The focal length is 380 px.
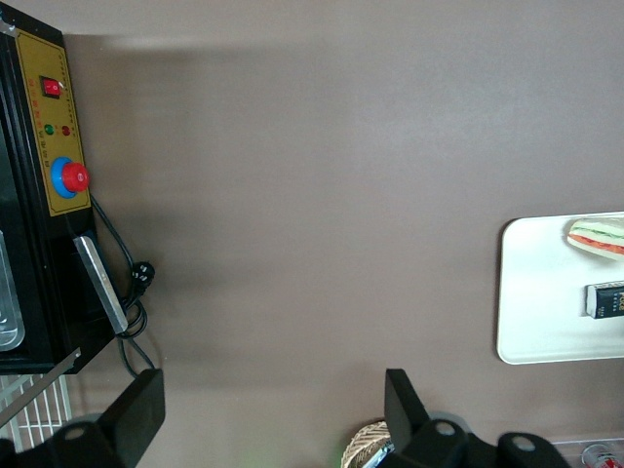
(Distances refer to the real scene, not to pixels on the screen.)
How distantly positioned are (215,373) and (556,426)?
62.9 centimetres

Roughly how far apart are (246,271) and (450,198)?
349mm

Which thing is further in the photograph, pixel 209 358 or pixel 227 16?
pixel 209 358

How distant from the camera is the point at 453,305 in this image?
639mm

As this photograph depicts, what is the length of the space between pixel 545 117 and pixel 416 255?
286 mm

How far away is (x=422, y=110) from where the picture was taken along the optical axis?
568 mm

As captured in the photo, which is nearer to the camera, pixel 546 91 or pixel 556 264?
pixel 546 91

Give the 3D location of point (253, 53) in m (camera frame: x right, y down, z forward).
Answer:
(-0.090, -0.272, 0.551)

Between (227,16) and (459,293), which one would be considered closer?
(227,16)

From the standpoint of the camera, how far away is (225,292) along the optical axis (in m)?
0.627

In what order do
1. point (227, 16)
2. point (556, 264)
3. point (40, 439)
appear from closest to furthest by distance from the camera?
point (227, 16) < point (556, 264) < point (40, 439)

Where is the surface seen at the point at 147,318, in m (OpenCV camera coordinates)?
(-0.283, 0.134, 0.638)

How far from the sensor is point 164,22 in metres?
0.541

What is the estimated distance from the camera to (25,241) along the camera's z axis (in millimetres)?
454

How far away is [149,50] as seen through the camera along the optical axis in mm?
549

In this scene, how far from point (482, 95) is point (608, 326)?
0.455 m

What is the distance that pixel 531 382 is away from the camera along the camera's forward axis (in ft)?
2.208

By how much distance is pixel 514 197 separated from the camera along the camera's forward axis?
0.597 metres

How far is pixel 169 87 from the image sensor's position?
56.0 centimetres

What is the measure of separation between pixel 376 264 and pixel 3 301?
0.490 m

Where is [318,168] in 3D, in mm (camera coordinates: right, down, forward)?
(6, -110, 586)

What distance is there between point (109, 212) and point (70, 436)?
57.4 centimetres

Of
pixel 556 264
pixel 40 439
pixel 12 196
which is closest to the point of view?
pixel 12 196
